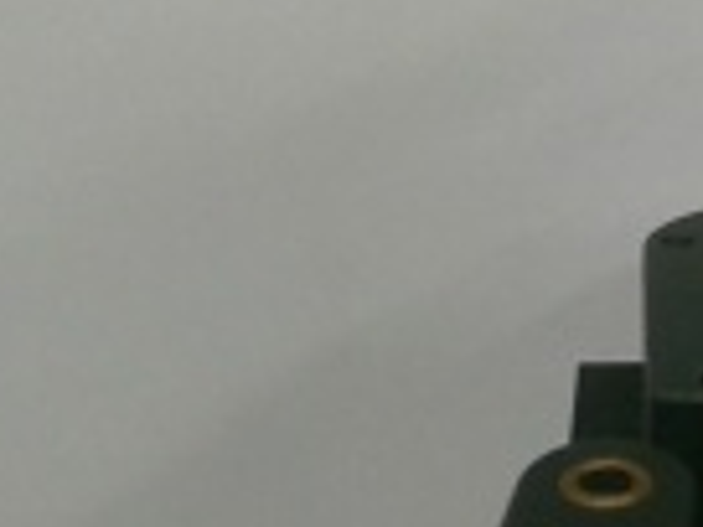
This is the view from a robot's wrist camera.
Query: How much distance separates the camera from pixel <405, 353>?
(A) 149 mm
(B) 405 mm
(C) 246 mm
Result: A
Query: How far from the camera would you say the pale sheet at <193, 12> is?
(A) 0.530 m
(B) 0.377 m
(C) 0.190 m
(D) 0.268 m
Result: C
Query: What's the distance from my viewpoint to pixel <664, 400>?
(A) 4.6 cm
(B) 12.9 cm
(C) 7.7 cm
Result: C
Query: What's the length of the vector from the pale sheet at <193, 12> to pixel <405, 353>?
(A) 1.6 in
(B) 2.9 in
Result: B
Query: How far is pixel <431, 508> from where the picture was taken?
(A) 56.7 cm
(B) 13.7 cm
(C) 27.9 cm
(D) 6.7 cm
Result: B
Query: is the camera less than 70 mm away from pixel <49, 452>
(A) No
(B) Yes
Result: A
